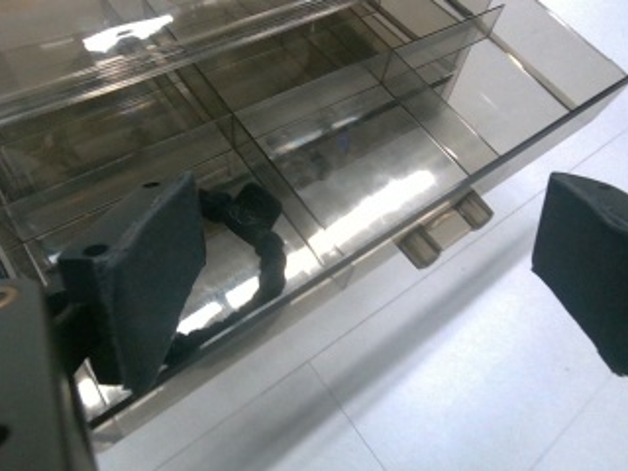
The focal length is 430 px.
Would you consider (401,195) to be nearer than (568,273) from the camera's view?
No

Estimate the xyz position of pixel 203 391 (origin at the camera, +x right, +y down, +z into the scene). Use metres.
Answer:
(-0.045, 0.064, 0.178)

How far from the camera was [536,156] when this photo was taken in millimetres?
165

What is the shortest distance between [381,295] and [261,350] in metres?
0.062

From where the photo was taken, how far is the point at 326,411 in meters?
0.177

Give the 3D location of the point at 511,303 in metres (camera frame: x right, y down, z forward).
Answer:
(0.100, 0.034, 0.209)

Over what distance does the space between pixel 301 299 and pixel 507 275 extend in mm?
151

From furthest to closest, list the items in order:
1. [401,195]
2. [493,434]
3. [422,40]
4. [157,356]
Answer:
[401,195] > [422,40] > [493,434] > [157,356]

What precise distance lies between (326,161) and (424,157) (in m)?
0.063

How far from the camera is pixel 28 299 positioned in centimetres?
6.4

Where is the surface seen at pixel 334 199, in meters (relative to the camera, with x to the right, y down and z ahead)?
(0.012, -0.020, 0.230)

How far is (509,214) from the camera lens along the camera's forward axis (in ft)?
0.778

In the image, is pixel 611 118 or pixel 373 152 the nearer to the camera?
pixel 373 152

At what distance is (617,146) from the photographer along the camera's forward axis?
276 millimetres

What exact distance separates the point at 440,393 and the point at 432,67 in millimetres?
165

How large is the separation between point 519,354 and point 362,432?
84mm

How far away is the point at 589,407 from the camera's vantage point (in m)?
0.185

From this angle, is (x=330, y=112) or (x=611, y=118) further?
(x=611, y=118)

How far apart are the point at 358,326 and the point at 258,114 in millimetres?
104

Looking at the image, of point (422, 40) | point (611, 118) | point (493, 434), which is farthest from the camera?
point (611, 118)

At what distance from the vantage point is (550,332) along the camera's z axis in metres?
0.202

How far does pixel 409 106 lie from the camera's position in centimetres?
24.1

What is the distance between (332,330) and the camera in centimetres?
19.5
